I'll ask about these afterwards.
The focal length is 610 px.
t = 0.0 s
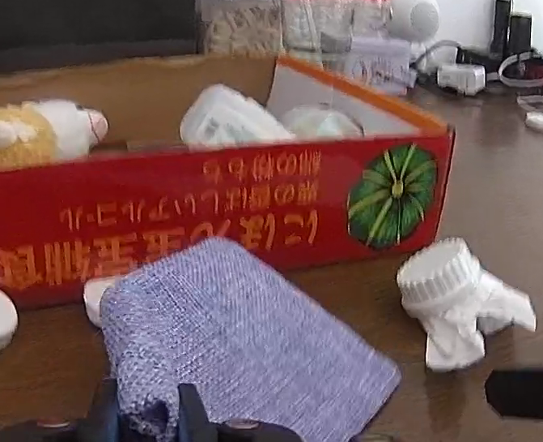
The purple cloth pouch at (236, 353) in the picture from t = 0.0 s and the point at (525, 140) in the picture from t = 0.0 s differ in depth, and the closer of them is the purple cloth pouch at (236, 353) in the picture from t = 0.0 s.
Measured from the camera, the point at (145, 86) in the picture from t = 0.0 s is 464 millimetres away.
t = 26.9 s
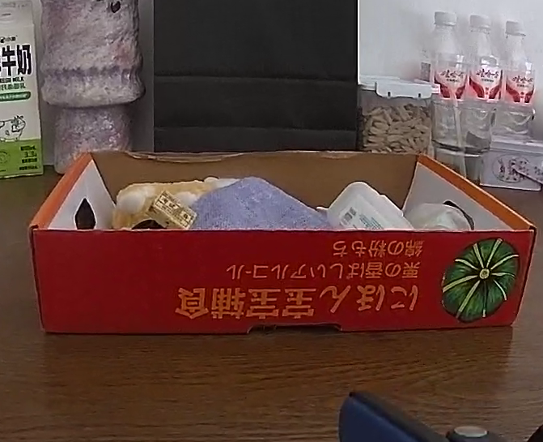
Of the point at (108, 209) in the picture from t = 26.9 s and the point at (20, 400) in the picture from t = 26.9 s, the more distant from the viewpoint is the point at (108, 209) in the picture from t = 26.9 s.
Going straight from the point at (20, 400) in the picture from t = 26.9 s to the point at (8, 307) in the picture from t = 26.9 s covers 121 millimetres.
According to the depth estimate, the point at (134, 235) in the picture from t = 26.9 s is 344 millimetres from the camera.
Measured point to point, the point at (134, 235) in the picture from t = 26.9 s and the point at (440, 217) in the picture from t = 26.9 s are 229 millimetres apart.
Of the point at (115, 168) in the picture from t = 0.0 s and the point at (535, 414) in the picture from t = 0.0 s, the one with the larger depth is the point at (115, 168) in the picture from t = 0.0 s.
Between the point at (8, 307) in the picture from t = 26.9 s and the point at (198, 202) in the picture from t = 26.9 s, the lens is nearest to the point at (8, 307) in the picture from t = 26.9 s.
